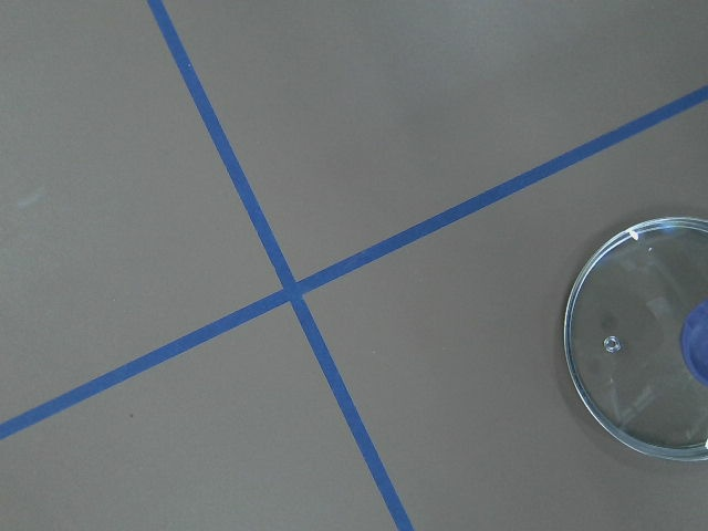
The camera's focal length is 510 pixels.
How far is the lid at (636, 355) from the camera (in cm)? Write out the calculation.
Physical size ~ 16.0 cm
Edges: (636, 226), (636, 448)
Size in the image = 448 - 226 = 222 px
Depth = focal length * physical size / size in the image = 510 * 16.0 / 222 = 36.8 cm
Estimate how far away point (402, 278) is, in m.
0.370
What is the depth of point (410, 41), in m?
0.382
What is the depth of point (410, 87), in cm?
37.9
